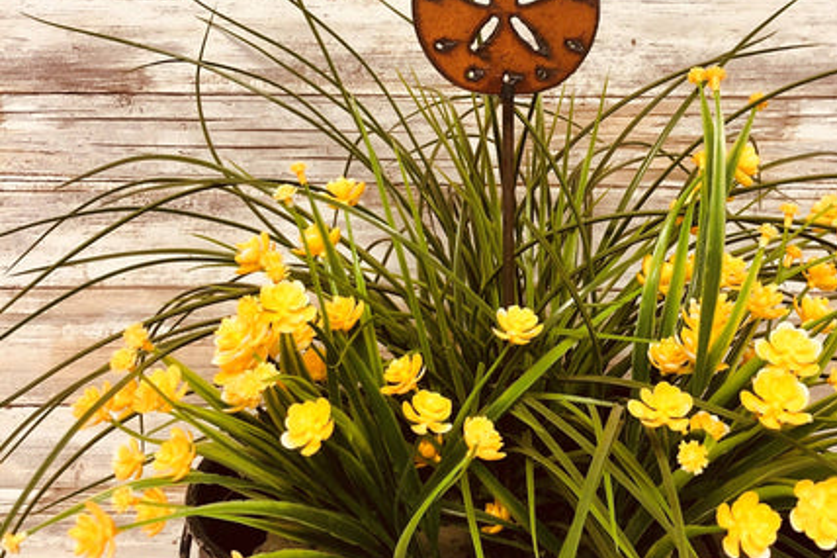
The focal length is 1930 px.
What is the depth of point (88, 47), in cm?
138.4
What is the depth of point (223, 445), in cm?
100.6
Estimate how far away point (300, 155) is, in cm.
139.6
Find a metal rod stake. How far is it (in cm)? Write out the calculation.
Pixel: (507, 196)
Opposite edges: (505, 81), (509, 306)
Size in pixels = √((509 - 505)² + (306 - 81)²) = 225 px
Real size ≈ 11.9 cm
Distance from the camera = focal length · real size / size in pixels = 1930 · 11.9 / 225 = 102.1 cm
